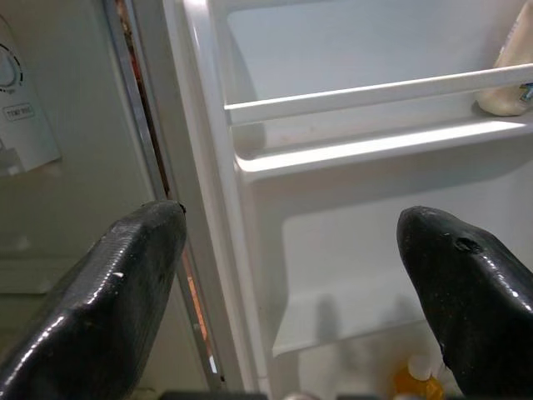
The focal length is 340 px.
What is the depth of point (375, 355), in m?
0.457
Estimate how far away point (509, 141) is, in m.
0.341
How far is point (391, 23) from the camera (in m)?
0.295
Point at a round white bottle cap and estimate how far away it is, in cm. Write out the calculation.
Location: (419, 366)
Edges: (408, 367), (430, 367)
Size in pixels = 430 − 408 = 22 px
Actual size ≈ 2.8 cm
Distance from the camera = focal length × actual size / size in pixels = 340 × 2.8 / 22 = 43.3 cm
